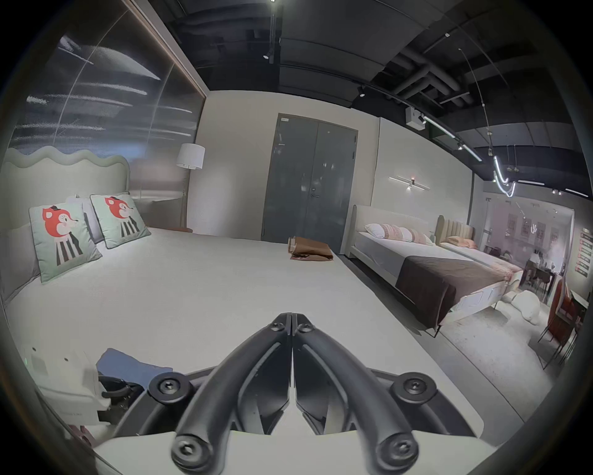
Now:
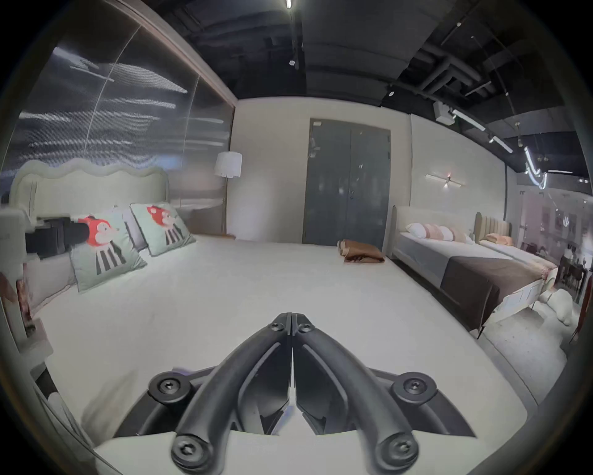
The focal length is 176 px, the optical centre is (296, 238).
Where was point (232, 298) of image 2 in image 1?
[173, 290]
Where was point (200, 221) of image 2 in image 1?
[159, 214]
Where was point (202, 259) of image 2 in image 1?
[153, 252]
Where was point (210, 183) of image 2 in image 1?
[172, 174]
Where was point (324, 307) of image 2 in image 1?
[258, 302]
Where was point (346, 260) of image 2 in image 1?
[293, 256]
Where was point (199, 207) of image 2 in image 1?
[158, 199]
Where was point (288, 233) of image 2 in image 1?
[247, 229]
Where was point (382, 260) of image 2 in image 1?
[330, 257]
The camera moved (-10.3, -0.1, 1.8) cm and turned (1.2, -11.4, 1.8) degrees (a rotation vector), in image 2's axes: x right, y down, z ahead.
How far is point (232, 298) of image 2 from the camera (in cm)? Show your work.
Same point in image 1: (173, 290)
Lens distortion: too large to triangulate
Depth by eye ~ 56.4 cm
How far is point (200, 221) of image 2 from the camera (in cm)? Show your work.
Same point in image 1: (159, 214)
Lens distortion: too large to triangulate
Depth by eye ~ 222.3 cm
